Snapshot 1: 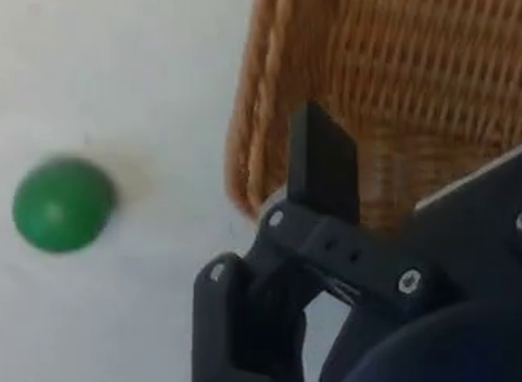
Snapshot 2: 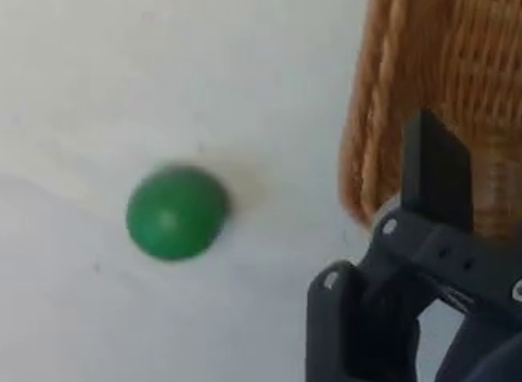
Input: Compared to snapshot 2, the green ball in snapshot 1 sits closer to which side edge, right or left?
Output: left
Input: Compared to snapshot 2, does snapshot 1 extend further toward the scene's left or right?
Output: right
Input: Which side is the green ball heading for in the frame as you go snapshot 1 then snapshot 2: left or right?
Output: right
